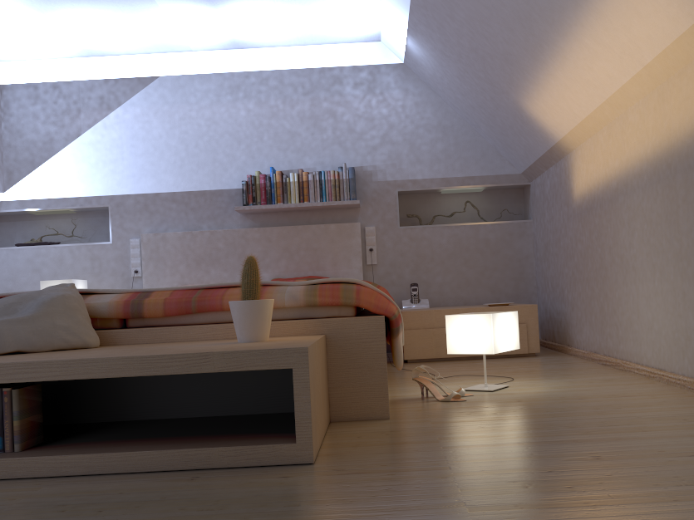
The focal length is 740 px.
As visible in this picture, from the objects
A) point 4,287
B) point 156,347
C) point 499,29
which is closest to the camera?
point 156,347

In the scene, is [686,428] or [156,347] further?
[156,347]

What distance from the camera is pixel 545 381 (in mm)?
3322

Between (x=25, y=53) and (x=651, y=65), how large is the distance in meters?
4.58

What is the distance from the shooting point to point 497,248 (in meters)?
5.57

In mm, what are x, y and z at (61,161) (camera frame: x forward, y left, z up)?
(5743, 2178, 751)

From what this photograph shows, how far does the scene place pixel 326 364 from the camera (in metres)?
2.52

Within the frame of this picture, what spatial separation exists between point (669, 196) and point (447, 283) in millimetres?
2703

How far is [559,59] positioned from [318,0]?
1.93m

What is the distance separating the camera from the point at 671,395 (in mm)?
2693

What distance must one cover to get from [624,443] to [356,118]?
13.4 feet

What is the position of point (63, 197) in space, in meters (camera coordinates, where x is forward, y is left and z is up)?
(5.73, 2.16, 0.48)

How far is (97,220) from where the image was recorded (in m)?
6.01

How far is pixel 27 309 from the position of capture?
2.47 meters

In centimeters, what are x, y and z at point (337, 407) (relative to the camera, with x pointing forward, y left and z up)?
(255, 3, -51)

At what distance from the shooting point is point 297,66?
224 inches

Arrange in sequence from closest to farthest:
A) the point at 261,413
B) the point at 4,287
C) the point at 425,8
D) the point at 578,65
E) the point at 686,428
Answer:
the point at 686,428 < the point at 261,413 < the point at 578,65 < the point at 425,8 < the point at 4,287

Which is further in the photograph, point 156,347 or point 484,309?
point 484,309

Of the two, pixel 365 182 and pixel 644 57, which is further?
pixel 365 182

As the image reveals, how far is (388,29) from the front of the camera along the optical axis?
5.29 meters

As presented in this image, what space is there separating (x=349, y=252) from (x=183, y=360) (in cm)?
362

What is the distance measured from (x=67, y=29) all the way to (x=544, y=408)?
168 inches

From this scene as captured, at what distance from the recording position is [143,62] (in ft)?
18.9
